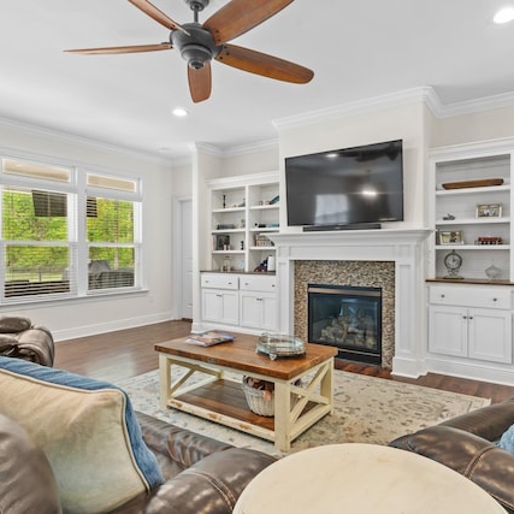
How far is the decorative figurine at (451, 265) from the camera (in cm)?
393.8
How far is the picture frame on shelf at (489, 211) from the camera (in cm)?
374.7
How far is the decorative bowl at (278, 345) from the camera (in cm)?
241.4
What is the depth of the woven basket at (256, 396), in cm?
239.3
